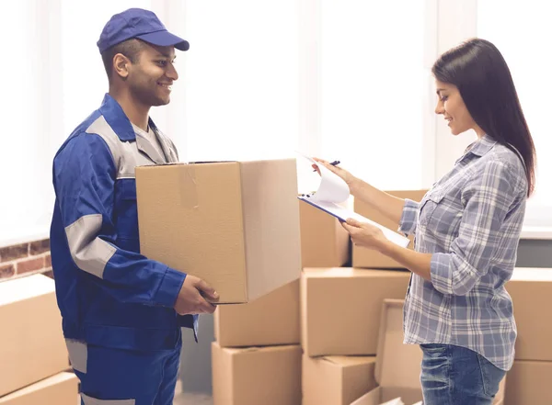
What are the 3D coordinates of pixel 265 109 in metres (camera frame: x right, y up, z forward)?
(-0.05, 0.46, 3.26)

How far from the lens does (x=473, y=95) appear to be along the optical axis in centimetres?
148

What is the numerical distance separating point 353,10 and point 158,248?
2036 mm

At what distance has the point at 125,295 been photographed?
4.53ft

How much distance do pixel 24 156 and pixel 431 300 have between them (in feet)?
6.25

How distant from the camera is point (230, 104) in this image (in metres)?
3.30

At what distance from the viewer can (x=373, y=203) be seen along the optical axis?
1927 mm

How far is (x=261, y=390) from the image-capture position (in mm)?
2746

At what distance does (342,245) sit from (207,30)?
1.32 metres

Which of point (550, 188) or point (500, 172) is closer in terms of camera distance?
point (500, 172)

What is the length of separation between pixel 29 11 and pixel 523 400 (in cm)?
246

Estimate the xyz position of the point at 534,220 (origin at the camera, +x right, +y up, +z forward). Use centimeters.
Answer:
(115, -8, 296)

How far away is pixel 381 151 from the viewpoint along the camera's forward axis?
10.2 ft

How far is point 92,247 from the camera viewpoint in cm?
137

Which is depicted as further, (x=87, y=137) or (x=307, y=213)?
(x=307, y=213)

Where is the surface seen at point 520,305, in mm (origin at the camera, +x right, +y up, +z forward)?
(878, -370, 2389)

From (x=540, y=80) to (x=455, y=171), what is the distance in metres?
1.61

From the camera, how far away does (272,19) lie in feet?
10.5

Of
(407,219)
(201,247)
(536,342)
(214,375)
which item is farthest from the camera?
(214,375)

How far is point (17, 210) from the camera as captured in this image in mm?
2729

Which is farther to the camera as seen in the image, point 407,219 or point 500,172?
point 407,219

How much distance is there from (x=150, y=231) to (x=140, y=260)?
68 millimetres

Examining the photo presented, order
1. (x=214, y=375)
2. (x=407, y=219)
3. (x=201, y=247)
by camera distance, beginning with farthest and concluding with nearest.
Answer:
(x=214, y=375)
(x=407, y=219)
(x=201, y=247)
